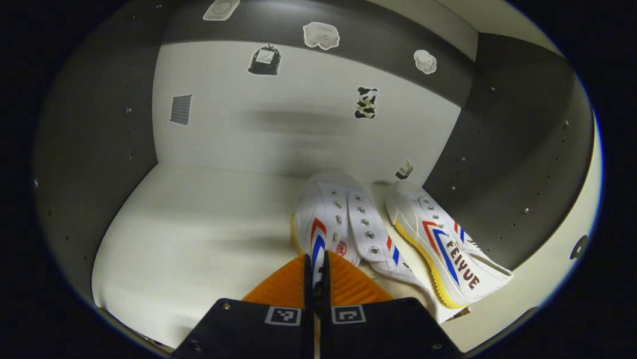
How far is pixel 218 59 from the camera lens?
0.525 ft

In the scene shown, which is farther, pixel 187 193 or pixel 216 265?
pixel 187 193

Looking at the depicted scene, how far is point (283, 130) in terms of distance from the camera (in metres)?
0.240

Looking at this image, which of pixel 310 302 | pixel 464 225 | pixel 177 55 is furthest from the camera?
pixel 464 225

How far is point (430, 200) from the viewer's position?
0.811 feet

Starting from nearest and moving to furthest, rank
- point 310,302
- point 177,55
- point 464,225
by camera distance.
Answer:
point 310,302
point 177,55
point 464,225

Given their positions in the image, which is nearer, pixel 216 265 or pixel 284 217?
pixel 216 265

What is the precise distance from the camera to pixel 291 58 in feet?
0.594

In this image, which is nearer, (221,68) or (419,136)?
(221,68)

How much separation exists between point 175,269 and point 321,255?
0.137 metres

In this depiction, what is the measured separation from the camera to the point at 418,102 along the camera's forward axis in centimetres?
24.9

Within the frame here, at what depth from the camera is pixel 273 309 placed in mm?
62

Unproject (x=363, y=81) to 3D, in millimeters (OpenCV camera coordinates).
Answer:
(59, -144, 216)

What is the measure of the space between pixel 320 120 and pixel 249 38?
152 mm

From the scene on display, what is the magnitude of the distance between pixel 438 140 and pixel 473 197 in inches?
5.38

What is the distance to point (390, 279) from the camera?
0.142m

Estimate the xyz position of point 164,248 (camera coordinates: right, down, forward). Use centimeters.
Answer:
(-15.1, 8.0, 13.3)

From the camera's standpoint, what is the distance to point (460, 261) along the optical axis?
143 mm

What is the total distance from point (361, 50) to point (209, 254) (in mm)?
313

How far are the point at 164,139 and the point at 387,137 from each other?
1.098 ft

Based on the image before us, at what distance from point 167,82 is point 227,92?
3.52 inches

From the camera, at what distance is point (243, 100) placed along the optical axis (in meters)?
0.202

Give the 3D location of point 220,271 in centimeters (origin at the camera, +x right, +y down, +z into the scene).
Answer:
(-8.9, 9.8, 14.2)
